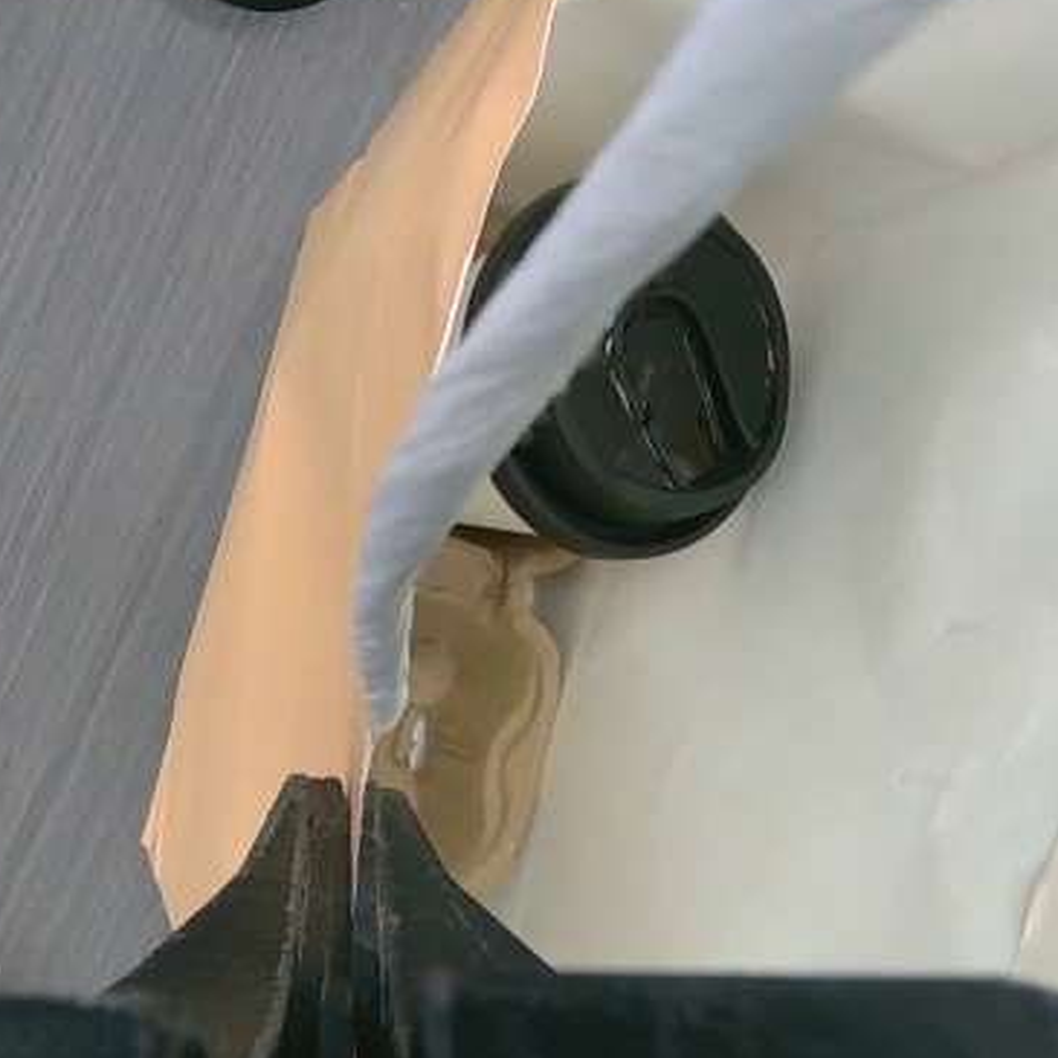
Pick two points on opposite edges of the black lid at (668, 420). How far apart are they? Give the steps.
True size ≈ 7.5 cm
Endpoints: (570, 546), (772, 288)
Apparent size = √((772 − 570)² + (546 − 288)²) = 328 px
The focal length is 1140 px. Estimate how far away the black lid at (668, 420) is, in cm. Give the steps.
Depth = focal length × true size / apparent size = 1140 × 7.5 / 328 = 26.1 cm
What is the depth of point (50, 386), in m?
0.423
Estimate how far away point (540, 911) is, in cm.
32.2
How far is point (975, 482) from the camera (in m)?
0.231
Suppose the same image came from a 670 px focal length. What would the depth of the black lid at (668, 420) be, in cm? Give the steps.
Depth = focal length × true size / apparent size = 670 × 7.5 / 328 = 15.3 cm
